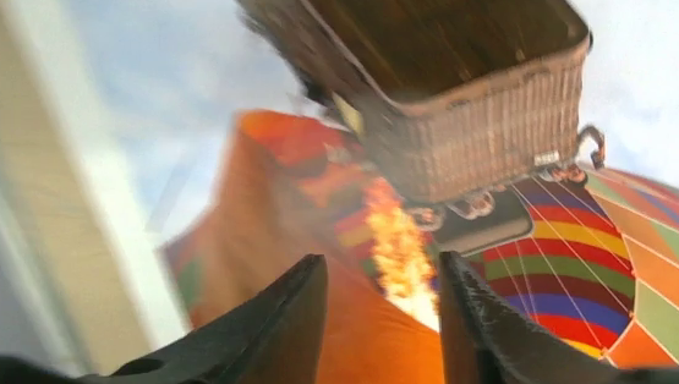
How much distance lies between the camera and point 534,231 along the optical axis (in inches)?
8.29

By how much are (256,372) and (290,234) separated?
137mm

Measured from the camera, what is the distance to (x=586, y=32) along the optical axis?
18.0cm

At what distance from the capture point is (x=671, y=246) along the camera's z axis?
219mm

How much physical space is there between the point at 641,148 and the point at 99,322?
237mm

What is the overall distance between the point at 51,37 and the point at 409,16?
0.390ft

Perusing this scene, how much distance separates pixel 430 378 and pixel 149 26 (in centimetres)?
18.9

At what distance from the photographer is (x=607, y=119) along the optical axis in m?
0.195

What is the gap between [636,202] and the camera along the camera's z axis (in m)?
0.209

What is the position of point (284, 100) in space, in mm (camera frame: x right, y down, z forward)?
(-19, -33, 193)

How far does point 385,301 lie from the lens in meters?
0.227

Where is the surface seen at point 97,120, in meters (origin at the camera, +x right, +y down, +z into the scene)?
(-0.085, -0.026, 0.197)

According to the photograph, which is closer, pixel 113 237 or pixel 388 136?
pixel 388 136

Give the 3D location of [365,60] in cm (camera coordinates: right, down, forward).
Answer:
(1.0, -4.7, 18.6)

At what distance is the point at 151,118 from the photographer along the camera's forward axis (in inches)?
7.75

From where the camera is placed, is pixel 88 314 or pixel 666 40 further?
pixel 88 314

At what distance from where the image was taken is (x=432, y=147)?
19.9 cm

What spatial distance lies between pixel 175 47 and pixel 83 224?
80 mm

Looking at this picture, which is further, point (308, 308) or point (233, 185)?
point (233, 185)

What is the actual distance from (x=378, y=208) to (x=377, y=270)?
2.8 centimetres

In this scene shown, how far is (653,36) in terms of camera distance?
0.593ft

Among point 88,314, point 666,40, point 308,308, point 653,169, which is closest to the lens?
point 308,308

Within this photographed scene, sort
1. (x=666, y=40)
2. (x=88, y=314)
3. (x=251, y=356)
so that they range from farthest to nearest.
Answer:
(x=88, y=314), (x=666, y=40), (x=251, y=356)
